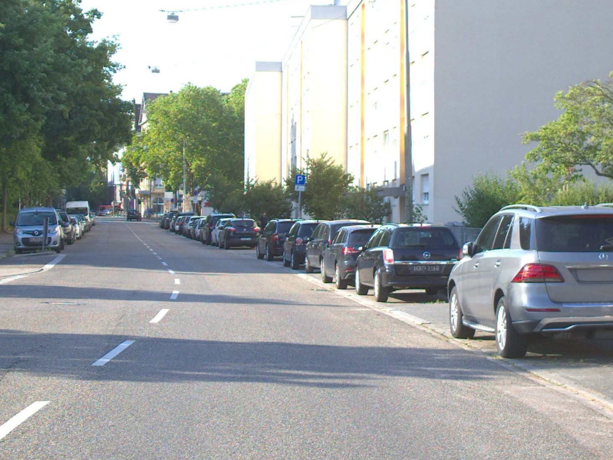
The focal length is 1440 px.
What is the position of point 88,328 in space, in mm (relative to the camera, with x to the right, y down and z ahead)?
(-2939, 1320, 19345)

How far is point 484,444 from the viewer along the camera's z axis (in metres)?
10.1

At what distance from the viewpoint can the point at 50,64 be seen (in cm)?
4378

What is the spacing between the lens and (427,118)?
68.4m

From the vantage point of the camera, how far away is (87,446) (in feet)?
31.1

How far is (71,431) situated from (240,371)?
15.1 feet

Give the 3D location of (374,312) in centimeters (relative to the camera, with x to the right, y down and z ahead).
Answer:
(119, 144, 2534)

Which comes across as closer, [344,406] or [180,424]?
[180,424]

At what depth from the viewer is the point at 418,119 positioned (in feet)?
242

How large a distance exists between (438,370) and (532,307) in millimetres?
1391

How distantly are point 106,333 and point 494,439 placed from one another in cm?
917

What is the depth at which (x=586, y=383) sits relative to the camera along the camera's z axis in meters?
14.4

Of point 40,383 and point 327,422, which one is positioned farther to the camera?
point 40,383

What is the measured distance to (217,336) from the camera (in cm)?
1858

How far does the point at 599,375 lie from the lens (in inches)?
589

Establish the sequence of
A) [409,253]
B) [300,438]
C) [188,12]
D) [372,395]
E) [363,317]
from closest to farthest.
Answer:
[300,438], [372,395], [363,317], [409,253], [188,12]

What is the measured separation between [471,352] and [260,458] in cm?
885

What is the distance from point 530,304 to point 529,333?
0.32 meters

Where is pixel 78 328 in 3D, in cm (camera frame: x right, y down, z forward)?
(-306, 131, 1926)

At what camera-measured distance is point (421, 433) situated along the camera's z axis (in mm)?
10568

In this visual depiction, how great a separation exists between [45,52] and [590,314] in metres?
32.2

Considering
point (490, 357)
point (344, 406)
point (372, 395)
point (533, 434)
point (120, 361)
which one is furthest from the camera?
point (490, 357)

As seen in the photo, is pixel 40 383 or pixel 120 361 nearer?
pixel 40 383
